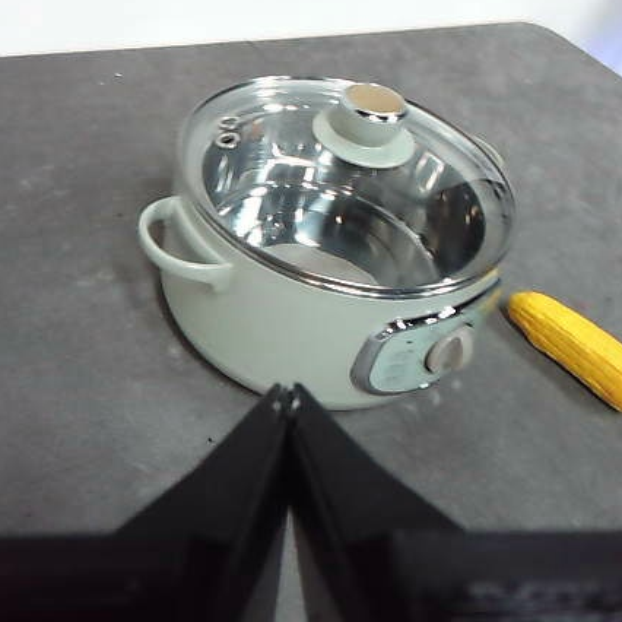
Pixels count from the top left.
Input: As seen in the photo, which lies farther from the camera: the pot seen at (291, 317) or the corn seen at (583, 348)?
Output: The corn.
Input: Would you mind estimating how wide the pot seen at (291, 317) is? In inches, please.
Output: 8.5 in.
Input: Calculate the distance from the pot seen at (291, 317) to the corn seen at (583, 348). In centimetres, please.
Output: 26.9 cm.
